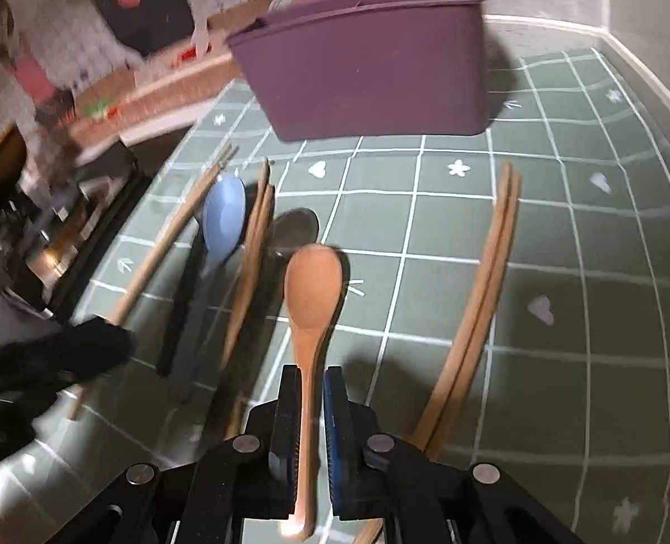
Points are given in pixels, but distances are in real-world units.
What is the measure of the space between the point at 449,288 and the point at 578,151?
0.498ft

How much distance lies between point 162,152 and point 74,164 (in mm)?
389

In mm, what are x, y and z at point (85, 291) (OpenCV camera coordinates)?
(-220, 15, 247)

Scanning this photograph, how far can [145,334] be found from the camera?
0.201 m

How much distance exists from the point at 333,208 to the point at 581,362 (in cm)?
16.8

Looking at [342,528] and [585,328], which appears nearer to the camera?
[342,528]

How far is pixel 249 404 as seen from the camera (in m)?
0.154

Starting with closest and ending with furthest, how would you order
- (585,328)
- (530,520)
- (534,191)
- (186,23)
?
(530,520)
(585,328)
(534,191)
(186,23)

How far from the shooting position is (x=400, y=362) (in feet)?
0.488

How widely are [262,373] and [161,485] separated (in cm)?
10.4

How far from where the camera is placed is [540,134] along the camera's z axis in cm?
20.9

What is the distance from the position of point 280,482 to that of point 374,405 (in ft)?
0.264

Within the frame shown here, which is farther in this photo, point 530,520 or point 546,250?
point 546,250

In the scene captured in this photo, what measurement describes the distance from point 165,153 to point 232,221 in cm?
21.0

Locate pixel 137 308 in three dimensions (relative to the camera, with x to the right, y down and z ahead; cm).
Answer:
(-14.1, 2.6, 21.7)

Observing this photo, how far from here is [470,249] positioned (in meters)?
0.173

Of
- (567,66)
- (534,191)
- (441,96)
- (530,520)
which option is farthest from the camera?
(567,66)

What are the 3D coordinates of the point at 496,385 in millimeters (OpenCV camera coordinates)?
(69, 47, 130)

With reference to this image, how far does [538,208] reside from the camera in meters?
0.175

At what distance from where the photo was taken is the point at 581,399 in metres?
0.113

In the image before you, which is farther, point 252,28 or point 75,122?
point 75,122

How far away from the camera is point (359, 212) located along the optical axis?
210mm

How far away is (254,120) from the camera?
33.2 centimetres
